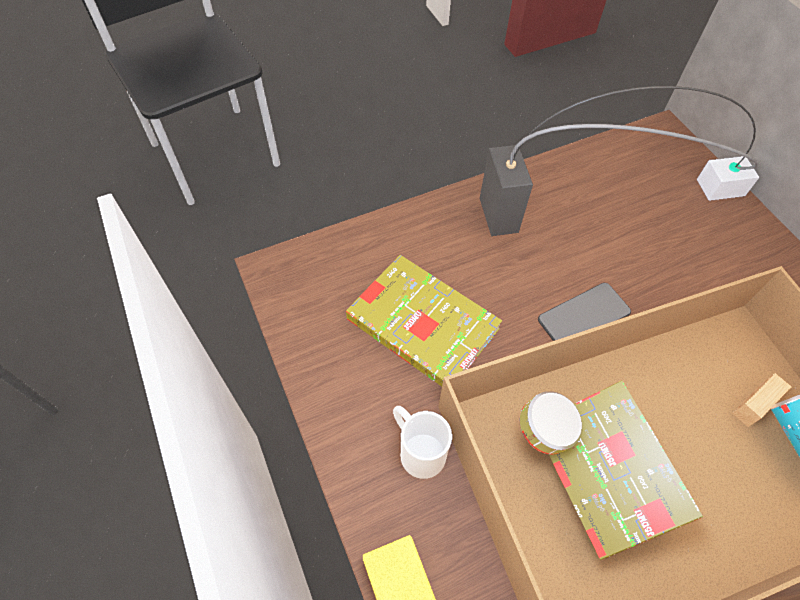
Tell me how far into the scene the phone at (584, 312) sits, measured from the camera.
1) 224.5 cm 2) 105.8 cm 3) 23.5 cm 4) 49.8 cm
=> 2) 105.8 cm
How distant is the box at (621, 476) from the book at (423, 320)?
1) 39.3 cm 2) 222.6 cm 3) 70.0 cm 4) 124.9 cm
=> 1) 39.3 cm
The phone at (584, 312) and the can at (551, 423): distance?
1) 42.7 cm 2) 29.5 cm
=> 2) 29.5 cm
